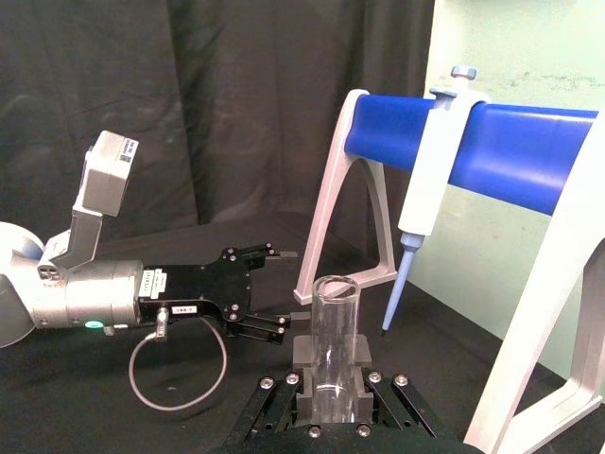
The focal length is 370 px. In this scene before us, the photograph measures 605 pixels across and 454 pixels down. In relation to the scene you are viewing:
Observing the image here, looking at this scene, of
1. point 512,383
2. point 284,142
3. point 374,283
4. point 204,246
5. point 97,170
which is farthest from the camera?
point 284,142

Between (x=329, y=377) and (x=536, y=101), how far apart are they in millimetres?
686

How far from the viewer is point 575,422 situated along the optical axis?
331 millimetres

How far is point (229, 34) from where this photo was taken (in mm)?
662

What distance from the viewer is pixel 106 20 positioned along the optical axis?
1.877ft

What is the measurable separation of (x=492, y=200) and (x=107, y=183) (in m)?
0.724

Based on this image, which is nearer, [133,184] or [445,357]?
[445,357]

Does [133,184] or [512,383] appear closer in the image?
[512,383]

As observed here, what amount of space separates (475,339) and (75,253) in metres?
0.425

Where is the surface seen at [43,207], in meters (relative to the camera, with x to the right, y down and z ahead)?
(-0.451, -0.035, 0.643)

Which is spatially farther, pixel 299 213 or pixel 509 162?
pixel 299 213

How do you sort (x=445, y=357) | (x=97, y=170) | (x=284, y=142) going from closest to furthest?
(x=97, y=170)
(x=445, y=357)
(x=284, y=142)

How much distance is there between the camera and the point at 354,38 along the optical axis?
2.428ft

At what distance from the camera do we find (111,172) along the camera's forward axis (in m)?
0.226

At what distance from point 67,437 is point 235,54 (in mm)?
620

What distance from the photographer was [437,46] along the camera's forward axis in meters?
0.779

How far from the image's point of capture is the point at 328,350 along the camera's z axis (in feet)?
0.457

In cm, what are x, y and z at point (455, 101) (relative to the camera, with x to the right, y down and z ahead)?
(11.9, -9.8, 28.7)

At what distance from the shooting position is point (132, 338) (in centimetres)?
43.8

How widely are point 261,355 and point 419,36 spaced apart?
0.680 meters

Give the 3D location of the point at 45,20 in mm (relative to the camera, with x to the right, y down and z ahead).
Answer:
(-379, -307, 547)

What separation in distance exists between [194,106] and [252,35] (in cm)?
16.8

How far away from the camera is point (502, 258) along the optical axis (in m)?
0.752
